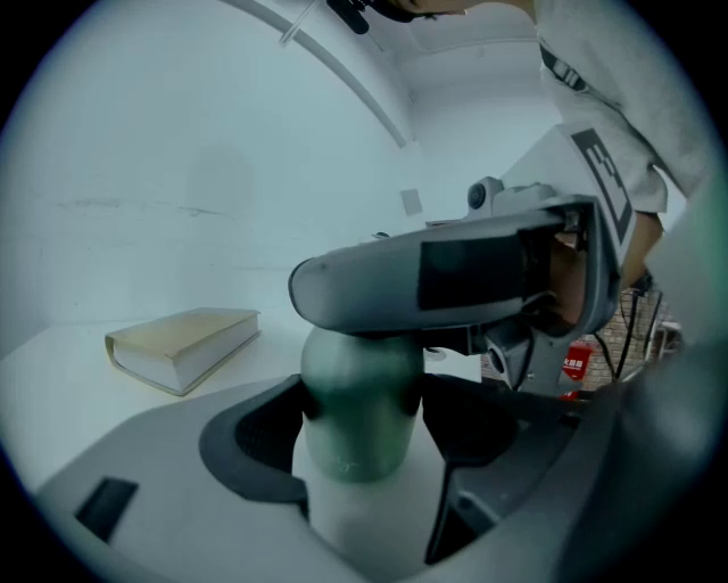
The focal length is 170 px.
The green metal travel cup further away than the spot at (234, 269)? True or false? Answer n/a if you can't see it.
false
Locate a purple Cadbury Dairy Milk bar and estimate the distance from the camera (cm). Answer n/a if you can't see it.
n/a
